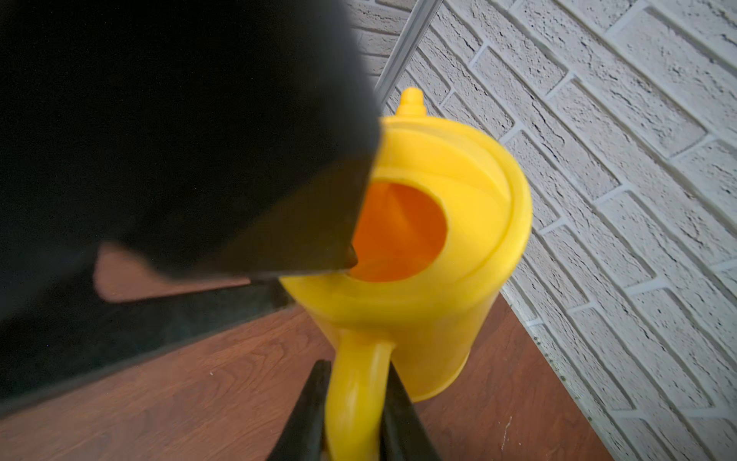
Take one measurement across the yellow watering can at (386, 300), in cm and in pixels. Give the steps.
Physical size ≈ 9.5 cm
Endpoints: (327, 394), (489, 138)
Size in pixels = √((489 - 327)² + (394 - 138)²) = 303 px
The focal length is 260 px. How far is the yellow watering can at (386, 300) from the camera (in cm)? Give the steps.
Depth = focal length · physical size / size in pixels = 260 · 9.5 / 303 = 8.2 cm
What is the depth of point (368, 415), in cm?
6.3
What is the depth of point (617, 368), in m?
0.451
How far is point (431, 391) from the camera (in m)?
0.128
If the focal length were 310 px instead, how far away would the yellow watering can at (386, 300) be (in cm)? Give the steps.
Depth = focal length · physical size / size in pixels = 310 · 9.5 / 303 = 9.7 cm
